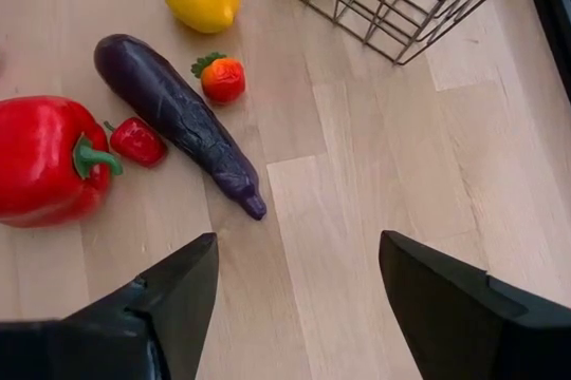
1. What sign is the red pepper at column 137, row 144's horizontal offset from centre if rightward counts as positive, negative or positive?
negative
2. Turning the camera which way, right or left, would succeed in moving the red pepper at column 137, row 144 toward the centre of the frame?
left
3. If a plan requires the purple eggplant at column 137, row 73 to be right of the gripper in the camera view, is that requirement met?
no
